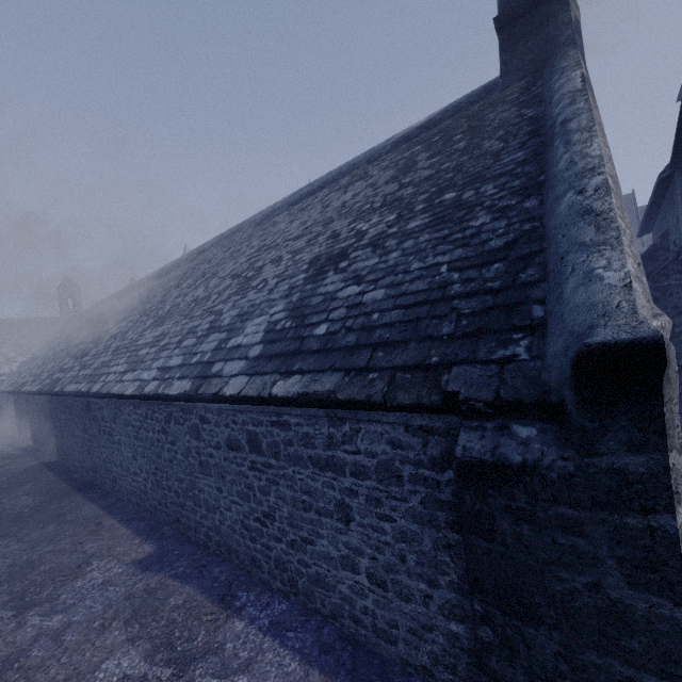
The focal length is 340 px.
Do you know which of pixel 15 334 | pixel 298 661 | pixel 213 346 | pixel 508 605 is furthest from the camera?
pixel 15 334

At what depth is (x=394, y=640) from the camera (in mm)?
3576

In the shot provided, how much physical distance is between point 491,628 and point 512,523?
90 cm

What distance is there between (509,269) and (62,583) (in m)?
8.30

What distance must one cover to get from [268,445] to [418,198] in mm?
4658

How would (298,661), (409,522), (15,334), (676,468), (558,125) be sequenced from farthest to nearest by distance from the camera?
(15,334), (558,125), (298,661), (409,522), (676,468)

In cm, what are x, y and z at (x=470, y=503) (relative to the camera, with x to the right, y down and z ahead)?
(97, 121, 255)

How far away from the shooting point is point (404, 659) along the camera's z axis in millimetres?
3518

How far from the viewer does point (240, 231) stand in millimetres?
14461

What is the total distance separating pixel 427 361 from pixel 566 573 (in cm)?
174

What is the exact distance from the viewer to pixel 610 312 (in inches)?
85.5

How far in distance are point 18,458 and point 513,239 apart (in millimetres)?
20913

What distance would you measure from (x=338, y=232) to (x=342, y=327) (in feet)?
10.6

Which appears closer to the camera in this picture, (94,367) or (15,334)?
(94,367)

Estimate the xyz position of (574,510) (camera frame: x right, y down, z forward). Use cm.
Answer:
(143, 104, 209)

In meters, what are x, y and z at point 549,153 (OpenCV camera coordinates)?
(2.61, -2.34, 4.27)

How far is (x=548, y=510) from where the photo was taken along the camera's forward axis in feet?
7.14

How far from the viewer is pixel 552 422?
2285 mm

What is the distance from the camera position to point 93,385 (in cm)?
970

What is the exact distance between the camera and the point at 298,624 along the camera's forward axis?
4.24 m

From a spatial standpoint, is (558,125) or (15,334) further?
(15,334)

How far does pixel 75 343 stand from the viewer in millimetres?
19172
